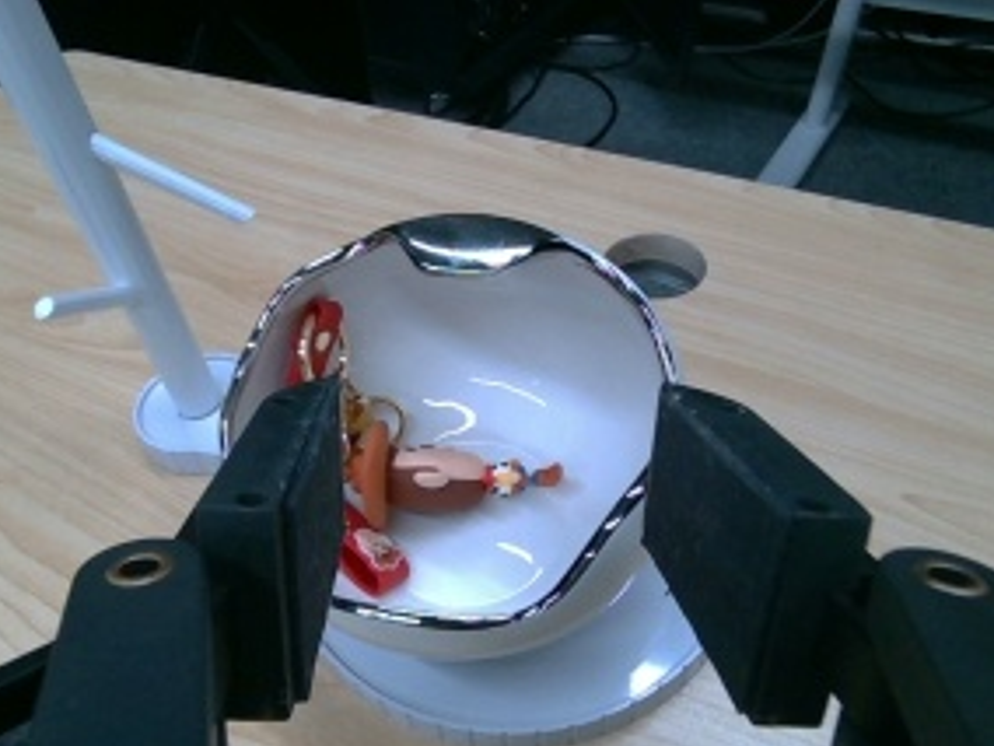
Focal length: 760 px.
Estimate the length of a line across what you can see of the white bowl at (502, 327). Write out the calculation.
Real size ≈ 12.8 cm
Opposite edges: (361, 239), (581, 621)
Apparent size = √((581 − 361)² + (621 − 239)²) = 441 px
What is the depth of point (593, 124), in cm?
160.6
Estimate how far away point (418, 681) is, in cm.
24.2
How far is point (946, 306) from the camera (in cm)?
33.3
